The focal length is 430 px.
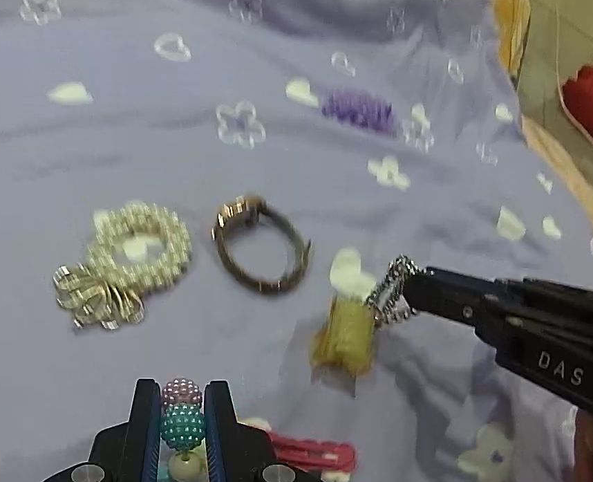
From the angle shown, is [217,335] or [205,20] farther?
[205,20]

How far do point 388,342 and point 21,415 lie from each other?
0.676 feet

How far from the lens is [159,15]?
414mm

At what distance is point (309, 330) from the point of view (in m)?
0.240

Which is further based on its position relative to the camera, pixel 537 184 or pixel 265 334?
pixel 537 184

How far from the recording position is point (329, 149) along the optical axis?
375 millimetres

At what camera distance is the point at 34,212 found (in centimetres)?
22.4

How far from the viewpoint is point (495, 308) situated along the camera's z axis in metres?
0.174

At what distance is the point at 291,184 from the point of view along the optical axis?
0.322 metres

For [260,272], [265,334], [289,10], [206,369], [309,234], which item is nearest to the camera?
[206,369]

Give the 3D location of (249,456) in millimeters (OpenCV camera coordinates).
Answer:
(-8, 46, 83)

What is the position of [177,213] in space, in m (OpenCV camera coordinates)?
(-0.074, -0.018, 0.261)

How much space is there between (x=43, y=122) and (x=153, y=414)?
267 mm

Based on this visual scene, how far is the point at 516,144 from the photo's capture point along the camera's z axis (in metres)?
0.717

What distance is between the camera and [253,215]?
10.92 inches

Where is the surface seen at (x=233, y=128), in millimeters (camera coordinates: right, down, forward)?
(-48, -92, 339)

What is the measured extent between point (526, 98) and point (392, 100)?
0.863 meters

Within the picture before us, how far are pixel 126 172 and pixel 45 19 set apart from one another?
0.781 ft

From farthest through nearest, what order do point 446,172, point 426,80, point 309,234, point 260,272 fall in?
1. point 426,80
2. point 446,172
3. point 309,234
4. point 260,272

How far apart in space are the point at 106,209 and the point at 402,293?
7.13 inches

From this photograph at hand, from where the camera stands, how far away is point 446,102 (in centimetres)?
64.0

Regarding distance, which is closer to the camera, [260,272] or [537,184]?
[260,272]

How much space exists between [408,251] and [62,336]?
0.248 metres
